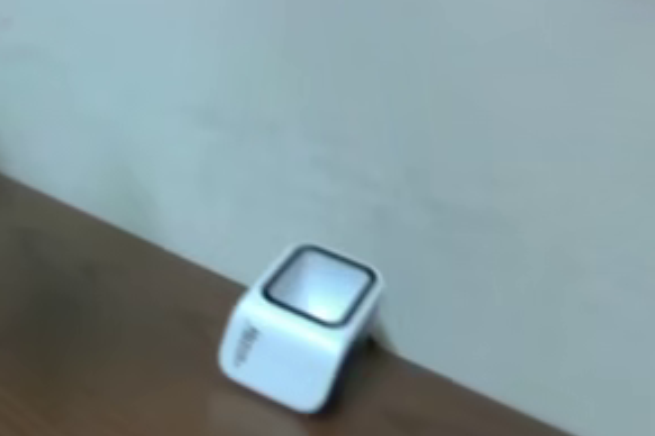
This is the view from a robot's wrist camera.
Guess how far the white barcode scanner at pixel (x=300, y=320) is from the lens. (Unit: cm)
52.1
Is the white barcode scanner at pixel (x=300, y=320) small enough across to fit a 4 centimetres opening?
No.
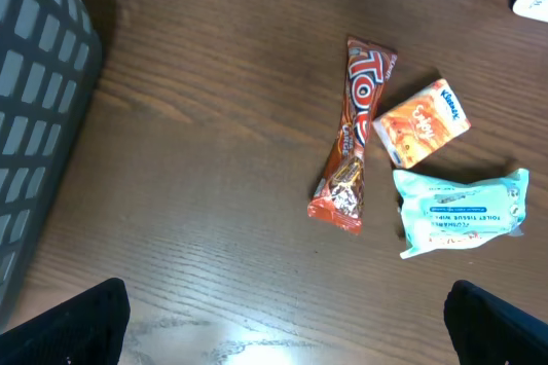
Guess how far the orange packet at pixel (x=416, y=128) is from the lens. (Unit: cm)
29.7
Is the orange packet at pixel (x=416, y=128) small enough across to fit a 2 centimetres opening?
No.
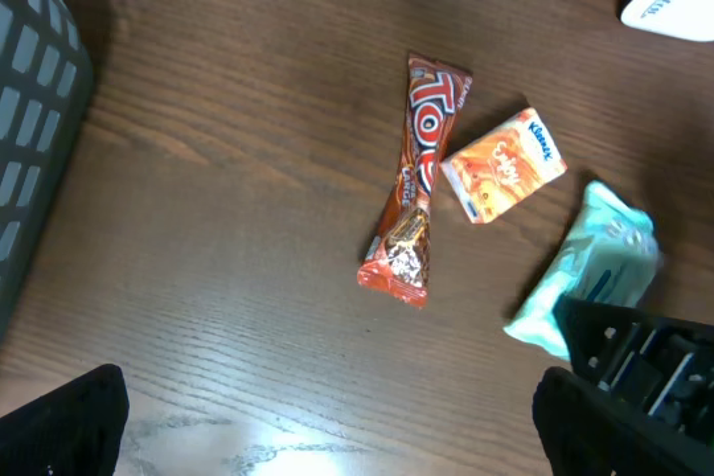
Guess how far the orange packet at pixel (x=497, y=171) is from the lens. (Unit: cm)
29.7
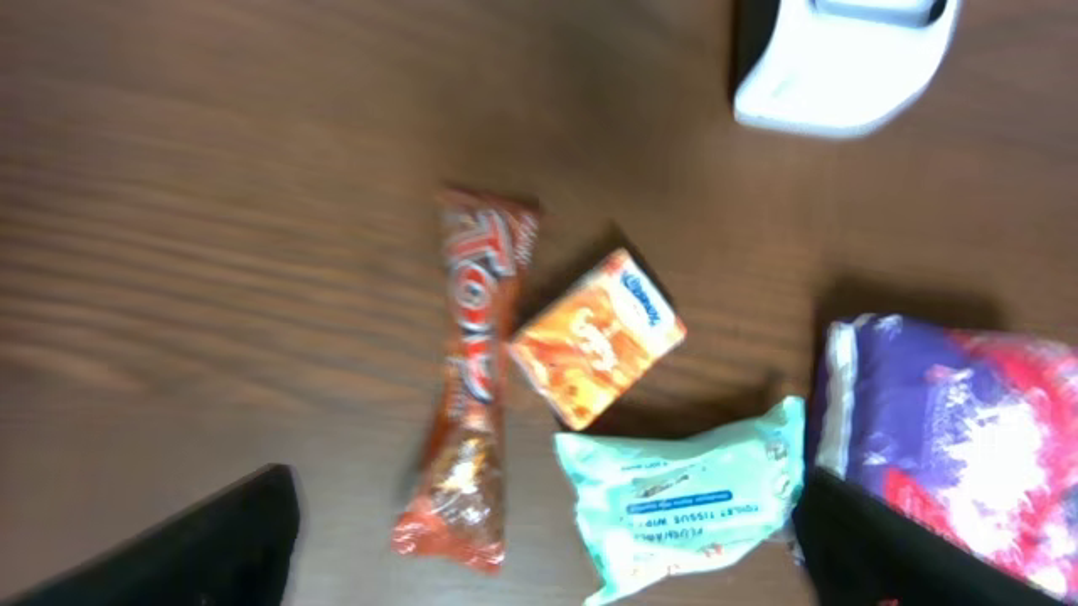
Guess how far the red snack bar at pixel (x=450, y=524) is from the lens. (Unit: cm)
24.6
